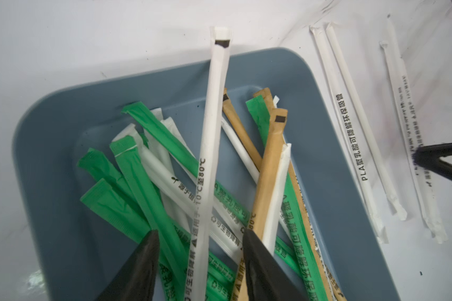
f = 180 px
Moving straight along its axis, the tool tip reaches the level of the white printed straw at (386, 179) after 3.8 in.
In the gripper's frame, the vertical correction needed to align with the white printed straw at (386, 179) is 1.5 in down.
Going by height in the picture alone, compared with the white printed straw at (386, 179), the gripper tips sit lower.
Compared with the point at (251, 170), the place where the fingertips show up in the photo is lower.
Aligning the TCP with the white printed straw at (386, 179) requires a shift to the right.
